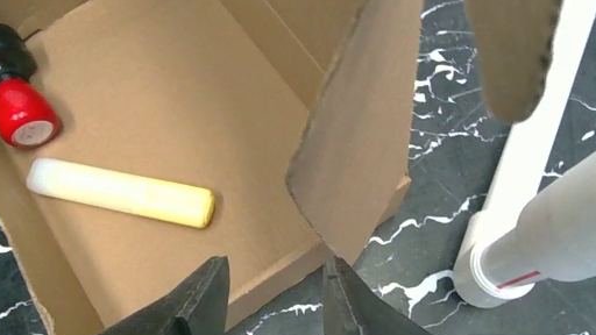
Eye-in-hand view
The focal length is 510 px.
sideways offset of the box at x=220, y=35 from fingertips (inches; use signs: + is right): -1.7
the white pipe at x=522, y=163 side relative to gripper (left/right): right
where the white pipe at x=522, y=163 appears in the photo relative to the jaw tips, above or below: above
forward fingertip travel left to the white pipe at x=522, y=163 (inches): 4.8
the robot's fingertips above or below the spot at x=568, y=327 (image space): above
